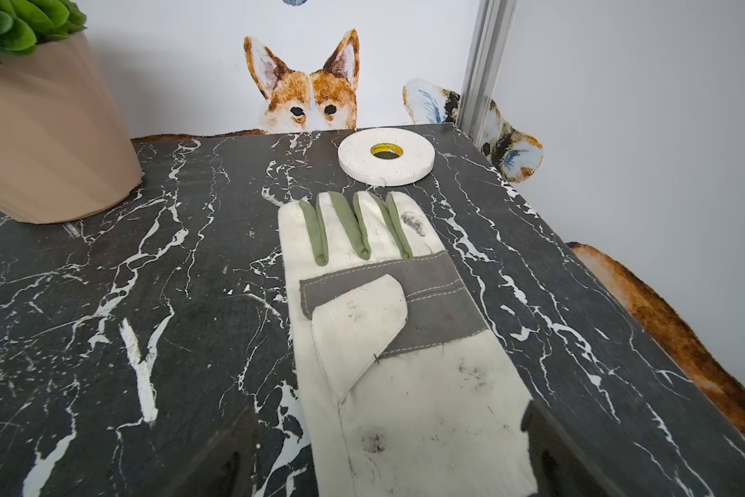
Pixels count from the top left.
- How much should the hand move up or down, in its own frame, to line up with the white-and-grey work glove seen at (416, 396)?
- You'd move 0.06 meters down.
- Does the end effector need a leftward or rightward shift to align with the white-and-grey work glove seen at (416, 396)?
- Pretty sure it's right.
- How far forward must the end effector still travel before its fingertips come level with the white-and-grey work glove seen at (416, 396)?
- It's 0.05 meters.
